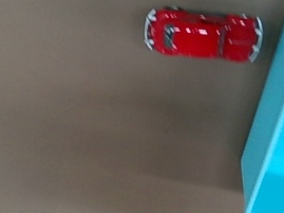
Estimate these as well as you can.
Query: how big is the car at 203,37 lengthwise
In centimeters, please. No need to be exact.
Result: About 12 cm, I think.
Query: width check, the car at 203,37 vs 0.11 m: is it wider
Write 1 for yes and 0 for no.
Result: 0
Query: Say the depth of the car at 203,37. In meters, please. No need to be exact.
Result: That's 0.39 m.
